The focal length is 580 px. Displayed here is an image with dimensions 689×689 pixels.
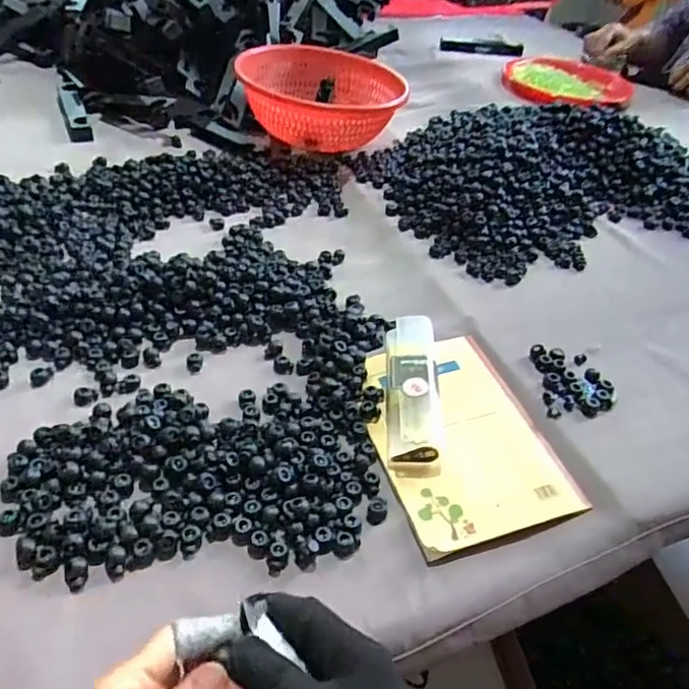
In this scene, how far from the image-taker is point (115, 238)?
70.8 centimetres

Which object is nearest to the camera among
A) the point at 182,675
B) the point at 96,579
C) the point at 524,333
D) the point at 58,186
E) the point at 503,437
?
the point at 182,675

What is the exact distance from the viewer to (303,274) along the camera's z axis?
0.675 meters

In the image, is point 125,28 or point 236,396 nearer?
point 236,396

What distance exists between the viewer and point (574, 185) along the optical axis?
2.804 ft

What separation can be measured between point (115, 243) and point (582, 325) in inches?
21.47

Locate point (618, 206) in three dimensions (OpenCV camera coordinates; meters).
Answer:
(0.400, -0.201, 0.854)

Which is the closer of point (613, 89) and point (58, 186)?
point (58, 186)

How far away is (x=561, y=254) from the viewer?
2.410ft

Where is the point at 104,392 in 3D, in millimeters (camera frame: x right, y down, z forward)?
(-216, 43, 525)

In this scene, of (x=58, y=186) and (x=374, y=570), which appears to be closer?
(x=374, y=570)

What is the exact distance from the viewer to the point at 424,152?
2.896ft

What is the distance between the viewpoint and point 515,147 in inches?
32.01

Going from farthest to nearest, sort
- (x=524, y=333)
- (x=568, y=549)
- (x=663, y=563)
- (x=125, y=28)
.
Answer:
(x=663, y=563) > (x=125, y=28) > (x=524, y=333) > (x=568, y=549)

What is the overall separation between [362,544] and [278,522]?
6.4cm

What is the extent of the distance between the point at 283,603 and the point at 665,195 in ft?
2.734

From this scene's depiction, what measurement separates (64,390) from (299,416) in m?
0.213

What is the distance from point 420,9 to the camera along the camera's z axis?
1.708m

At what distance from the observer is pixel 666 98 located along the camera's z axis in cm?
127.7

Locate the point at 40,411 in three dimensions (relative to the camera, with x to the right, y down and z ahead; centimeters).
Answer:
(-26.4, 5.8, 50.7)

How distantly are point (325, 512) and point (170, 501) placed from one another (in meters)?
0.116

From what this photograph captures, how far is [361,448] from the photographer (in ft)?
1.625

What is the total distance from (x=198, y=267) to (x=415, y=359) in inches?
10.20
